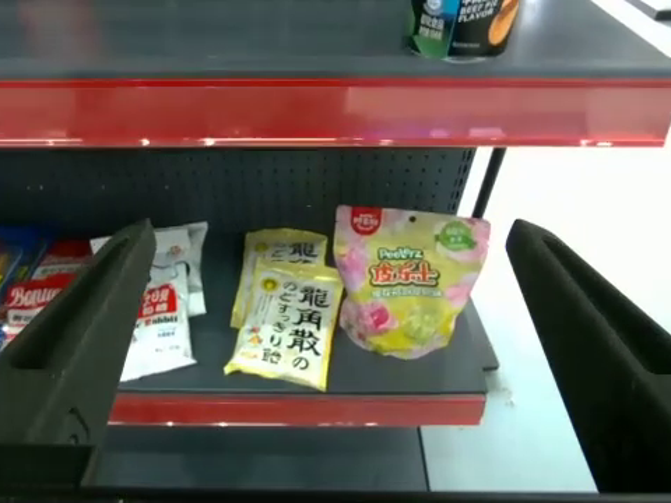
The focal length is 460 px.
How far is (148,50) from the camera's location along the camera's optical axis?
0.928 feet

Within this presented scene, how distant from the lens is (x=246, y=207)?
28.72 inches

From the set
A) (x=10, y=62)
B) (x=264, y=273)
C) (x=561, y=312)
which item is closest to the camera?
(x=561, y=312)

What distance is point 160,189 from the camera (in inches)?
27.25

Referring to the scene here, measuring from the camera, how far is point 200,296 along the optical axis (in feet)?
2.073

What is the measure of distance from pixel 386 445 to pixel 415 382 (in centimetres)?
41.6

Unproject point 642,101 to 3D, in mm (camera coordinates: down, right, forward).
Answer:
(-91, 185, 295)

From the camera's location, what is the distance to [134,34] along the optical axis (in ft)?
1.010

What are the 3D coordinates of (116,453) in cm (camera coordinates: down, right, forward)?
(41.2, -44.5, 89.0)

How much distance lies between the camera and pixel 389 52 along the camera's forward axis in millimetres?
284

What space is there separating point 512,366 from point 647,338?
111.0cm

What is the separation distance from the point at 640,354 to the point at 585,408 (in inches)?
0.59

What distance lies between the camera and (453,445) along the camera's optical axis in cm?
96.9

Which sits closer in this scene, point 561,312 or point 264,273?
point 561,312

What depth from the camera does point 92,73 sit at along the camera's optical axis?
0.256 metres

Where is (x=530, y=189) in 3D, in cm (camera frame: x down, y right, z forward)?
(-22.7, 70.7, 174.0)

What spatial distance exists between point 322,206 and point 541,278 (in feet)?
2.092

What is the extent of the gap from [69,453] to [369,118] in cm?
24.8

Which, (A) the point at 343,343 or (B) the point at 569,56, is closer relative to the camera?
(B) the point at 569,56

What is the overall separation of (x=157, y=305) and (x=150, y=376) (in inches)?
3.71

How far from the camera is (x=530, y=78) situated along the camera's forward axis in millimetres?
279

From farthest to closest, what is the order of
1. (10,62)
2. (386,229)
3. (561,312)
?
(386,229) → (10,62) → (561,312)
